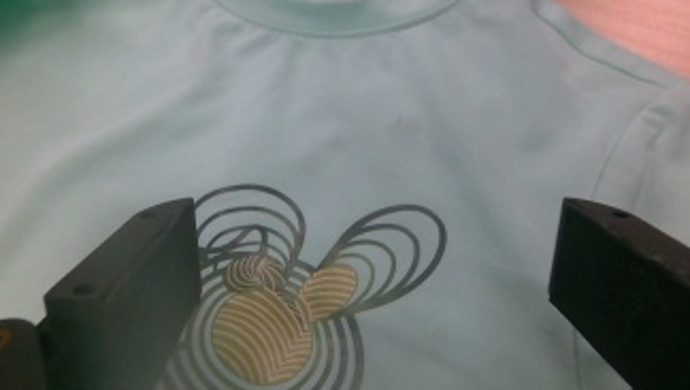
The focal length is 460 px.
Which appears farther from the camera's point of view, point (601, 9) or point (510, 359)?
point (601, 9)

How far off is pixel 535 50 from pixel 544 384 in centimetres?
10.5

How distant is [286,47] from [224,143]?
0.144 feet

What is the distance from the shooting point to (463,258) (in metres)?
0.121

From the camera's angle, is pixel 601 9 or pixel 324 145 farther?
pixel 601 9

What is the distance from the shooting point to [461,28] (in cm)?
15.9

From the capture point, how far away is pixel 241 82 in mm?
155

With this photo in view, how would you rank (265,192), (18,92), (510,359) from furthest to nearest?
(18,92), (265,192), (510,359)

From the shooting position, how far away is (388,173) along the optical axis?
134 mm

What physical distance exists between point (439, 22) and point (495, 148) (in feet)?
0.171

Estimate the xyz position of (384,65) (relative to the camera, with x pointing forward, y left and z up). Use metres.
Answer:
(0.155, -0.013, 0.043)

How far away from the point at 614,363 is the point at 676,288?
20mm

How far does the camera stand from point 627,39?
16.6 centimetres

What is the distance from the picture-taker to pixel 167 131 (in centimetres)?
14.6

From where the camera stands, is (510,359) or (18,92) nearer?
(510,359)

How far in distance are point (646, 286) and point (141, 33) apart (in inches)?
6.86

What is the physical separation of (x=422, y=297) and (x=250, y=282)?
44 mm

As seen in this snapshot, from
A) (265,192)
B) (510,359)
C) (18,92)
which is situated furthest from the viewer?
(18,92)

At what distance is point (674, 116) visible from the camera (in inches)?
5.74

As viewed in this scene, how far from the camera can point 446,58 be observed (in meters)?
0.154

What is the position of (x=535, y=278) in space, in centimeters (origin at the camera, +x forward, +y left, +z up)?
(11.9, -4.9, -2.1)

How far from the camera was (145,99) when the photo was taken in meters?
0.153

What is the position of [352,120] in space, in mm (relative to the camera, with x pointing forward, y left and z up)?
(145, -2, 23)
